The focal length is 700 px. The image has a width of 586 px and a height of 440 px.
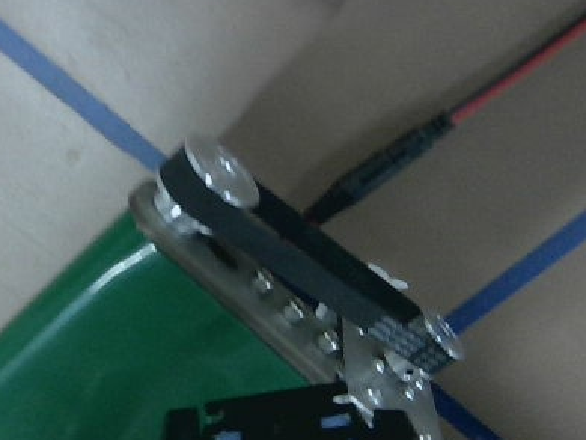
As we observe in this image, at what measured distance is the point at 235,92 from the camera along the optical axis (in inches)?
9.81

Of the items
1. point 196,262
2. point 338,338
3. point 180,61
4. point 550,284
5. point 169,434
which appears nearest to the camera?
point 169,434

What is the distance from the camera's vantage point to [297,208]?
0.267 m

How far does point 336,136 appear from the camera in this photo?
0.254 metres

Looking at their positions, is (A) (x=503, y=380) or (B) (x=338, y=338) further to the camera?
(A) (x=503, y=380)

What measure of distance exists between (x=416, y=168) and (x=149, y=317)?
0.112 metres

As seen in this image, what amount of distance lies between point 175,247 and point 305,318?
1.91 inches

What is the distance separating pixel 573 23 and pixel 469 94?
0.126 feet

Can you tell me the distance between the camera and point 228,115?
0.830ft

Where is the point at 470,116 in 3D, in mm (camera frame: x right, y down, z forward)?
(62, -36, 250)

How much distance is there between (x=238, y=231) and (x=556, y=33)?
127 mm

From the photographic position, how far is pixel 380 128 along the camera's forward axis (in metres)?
0.252

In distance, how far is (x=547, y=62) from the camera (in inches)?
9.47

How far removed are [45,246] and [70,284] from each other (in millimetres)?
82

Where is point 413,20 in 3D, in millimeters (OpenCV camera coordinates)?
(40, -67, 236)

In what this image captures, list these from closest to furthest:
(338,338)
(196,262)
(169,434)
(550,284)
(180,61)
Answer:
(169,434) < (196,262) < (338,338) < (180,61) < (550,284)

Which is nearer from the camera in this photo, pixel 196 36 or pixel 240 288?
pixel 240 288

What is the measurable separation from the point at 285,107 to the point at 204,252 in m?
0.074

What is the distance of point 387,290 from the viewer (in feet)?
0.797

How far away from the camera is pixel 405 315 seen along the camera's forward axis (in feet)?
0.782

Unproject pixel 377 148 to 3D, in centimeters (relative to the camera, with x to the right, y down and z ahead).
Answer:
(3.0, -2.6, 25.6)

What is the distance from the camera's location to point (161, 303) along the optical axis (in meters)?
0.203

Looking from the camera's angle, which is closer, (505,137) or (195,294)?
(195,294)
